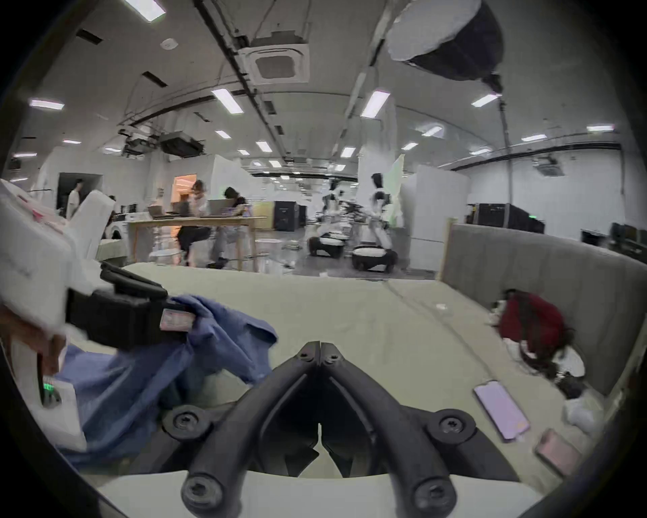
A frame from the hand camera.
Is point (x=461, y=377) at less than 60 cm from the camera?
Yes.
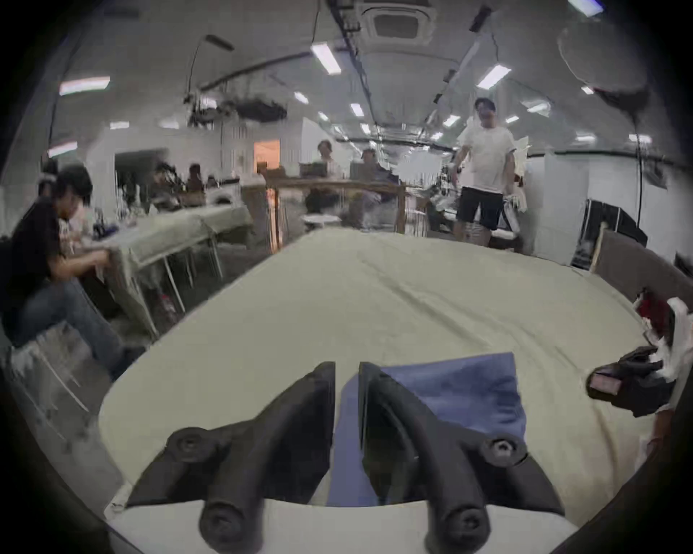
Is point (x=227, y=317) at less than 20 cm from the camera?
No.
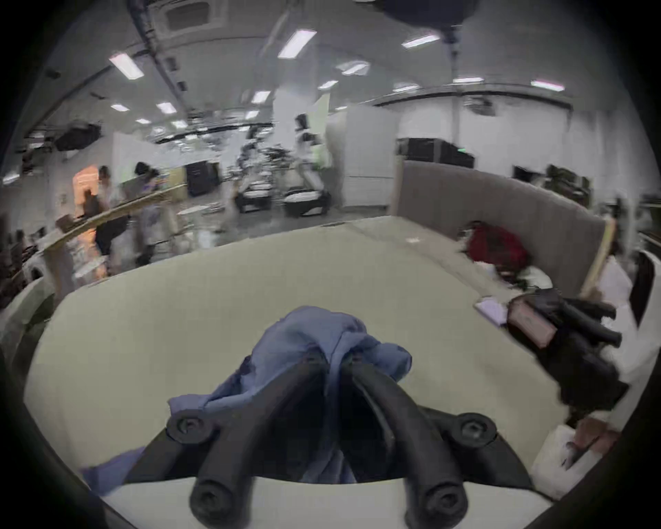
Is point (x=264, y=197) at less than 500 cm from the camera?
Yes.
